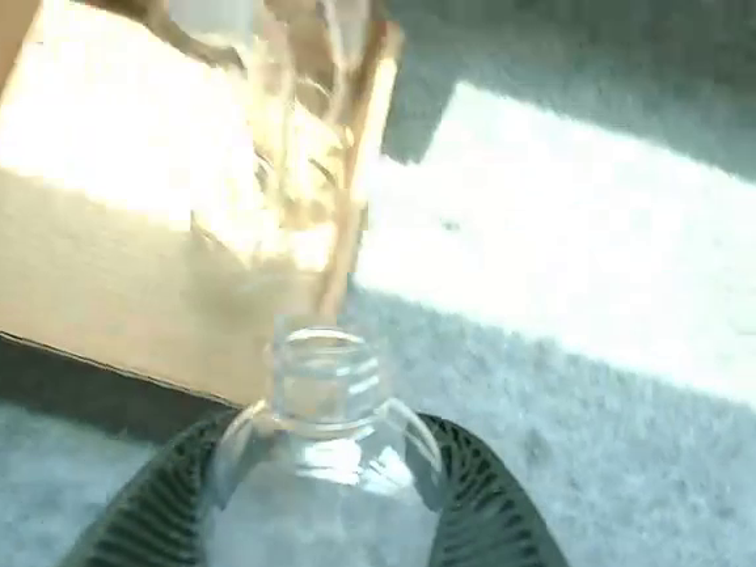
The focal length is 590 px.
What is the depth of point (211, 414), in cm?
22.4
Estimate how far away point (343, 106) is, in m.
0.255
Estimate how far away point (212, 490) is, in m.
0.099
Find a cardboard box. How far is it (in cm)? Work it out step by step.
Location: (62, 125)
Opposite edges: (139, 376), (161, 40)
Span in the image = √((161 − 139)² + (376 − 40)²) = 337 px
Physical span ≈ 14.2 cm
Distance = focal length × physical span ÷ span in the image = 590 × 14.2 ÷ 337 = 24.9 cm
